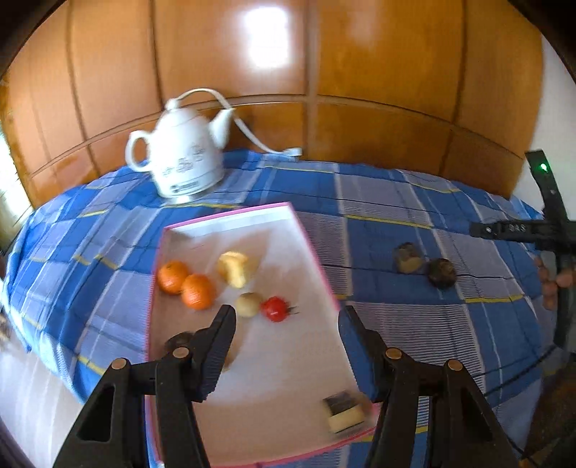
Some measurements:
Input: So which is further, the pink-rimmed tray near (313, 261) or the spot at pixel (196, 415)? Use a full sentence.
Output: Seen from the camera, of the pink-rimmed tray near (313, 261) and the spot at pixel (196, 415) the further one is the pink-rimmed tray near (313, 261).
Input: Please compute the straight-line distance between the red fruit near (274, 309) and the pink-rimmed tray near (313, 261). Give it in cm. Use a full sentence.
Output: Taking depth into account, the red fruit near (274, 309) and the pink-rimmed tray near (313, 261) are 7.1 centimeters apart.
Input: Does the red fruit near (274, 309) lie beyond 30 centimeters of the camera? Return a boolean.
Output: false
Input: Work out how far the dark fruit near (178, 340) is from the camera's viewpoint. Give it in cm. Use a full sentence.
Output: Along the camera's viewing axis, the dark fruit near (178, 340) is 18.0 centimeters out.
